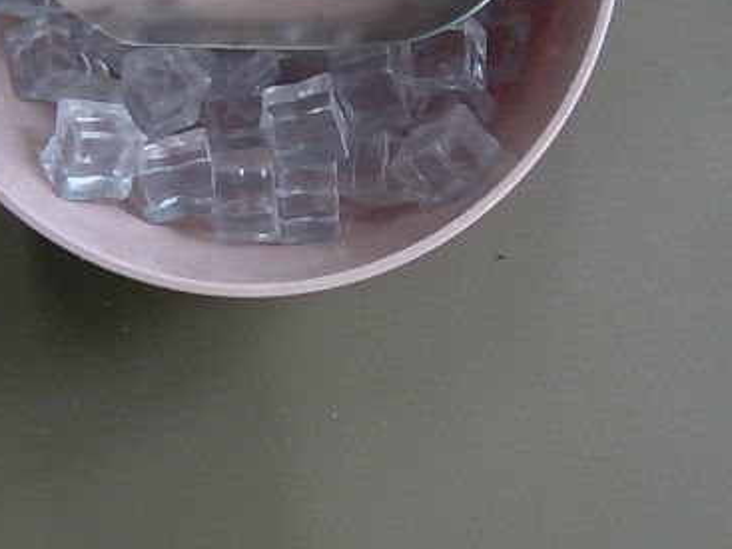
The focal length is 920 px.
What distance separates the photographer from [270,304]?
13.60 inches

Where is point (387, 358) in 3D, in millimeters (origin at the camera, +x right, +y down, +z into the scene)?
(8, 31, 344)

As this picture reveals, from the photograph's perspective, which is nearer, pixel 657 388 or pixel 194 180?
pixel 194 180

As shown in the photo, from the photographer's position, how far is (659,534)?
34.1 cm

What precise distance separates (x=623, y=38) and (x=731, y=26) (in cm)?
4.0

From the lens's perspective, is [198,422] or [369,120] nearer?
[369,120]

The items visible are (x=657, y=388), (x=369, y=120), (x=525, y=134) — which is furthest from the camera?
(x=657, y=388)

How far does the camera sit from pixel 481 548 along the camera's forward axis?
34.3cm

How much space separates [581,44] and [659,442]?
16.2 centimetres

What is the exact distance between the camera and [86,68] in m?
0.285

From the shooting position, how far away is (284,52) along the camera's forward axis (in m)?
0.281

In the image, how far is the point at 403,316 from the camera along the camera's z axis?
34.4cm

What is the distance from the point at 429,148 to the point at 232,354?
0.393 feet

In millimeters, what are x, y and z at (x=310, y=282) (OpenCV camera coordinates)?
(-15, 2, 248)

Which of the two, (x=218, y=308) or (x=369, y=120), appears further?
(x=218, y=308)

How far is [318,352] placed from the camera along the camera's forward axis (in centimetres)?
34.5

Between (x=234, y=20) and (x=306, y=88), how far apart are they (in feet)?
0.103

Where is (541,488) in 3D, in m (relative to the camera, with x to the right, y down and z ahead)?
(0.066, 0.080, 0.342)

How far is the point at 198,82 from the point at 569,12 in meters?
0.113

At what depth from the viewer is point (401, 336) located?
1.129ft

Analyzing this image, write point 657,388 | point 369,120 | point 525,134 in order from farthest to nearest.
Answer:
point 657,388, point 369,120, point 525,134

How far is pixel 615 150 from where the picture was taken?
34.1 cm

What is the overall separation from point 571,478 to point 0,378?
217 mm
